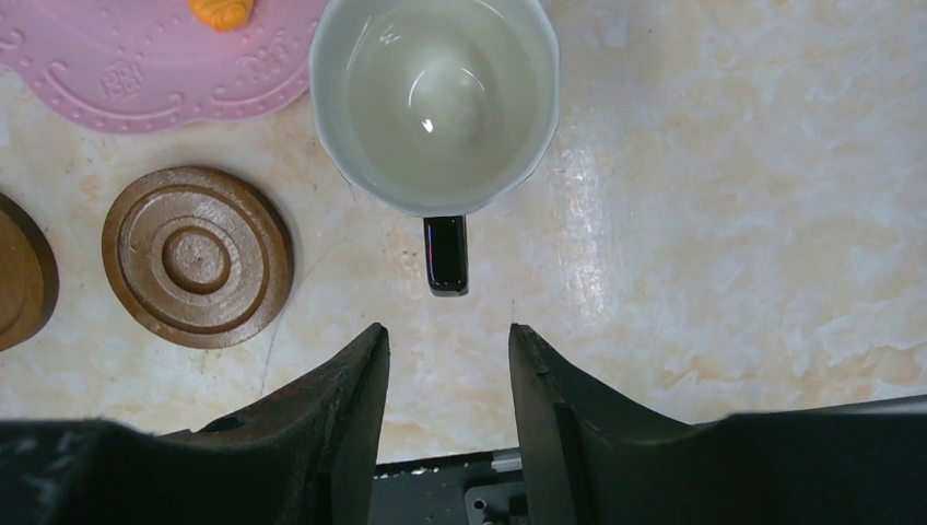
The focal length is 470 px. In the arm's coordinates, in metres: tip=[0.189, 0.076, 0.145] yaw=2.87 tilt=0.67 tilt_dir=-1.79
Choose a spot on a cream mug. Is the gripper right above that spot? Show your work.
Cream mug: pixel (397, 142)
Going straight down, the gripper lands at: (457, 292)
Error right in the image ≈ -0.023 m
Error up in the image ≈ 0.059 m
Image right, in the arm's axes = (cos(yaw), sin(yaw)) = (cos(2.87), sin(2.87)) = (-0.963, 0.268)
Image up, in the arm's axes = (-sin(yaw), cos(yaw)) = (-0.268, -0.963)
Move = error right × image right + error up × image up = -0.023 × (-0.963, 0.268) + 0.059 × (-0.268, -0.963) = (0.006, -0.063) m
Target = tip + move = (0.189, 0.076) + (0.006, -0.063) = (0.195, 0.013) m
Distance to move = √(0.006² + (-0.063)²) = 0.063 m
Lined up (within 0.02 m)? 0.063 ≥ 0.02, so no
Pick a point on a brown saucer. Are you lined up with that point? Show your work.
Brown saucer: pixel (198, 246)
Going straight down, the gripper lands at: (457, 292)
Error right in the image ≈ -0.156 m
Error up in the image ≈ 0.004 m
Image right, in the arm's axes = (cos(yaw), sin(yaw)) = (cos(2.87), sin(2.87)) = (-0.963, 0.268)
Image up, in the arm's axes = (-sin(yaw), cos(yaw)) = (-0.268, -0.963)
Move = error right × image right + error up × image up = -0.156 × (-0.963, 0.268) + 0.004 × (-0.268, -0.963) = (0.149, -0.046) m
Target = tip + move = (0.189, 0.076) + (0.149, -0.046) = (0.338, 0.030) m
Distance to move = √(0.149² + (-0.046)²) = 0.156 m
Lined up (within 0.02 m)? 0.156 ≥ 0.02, so no
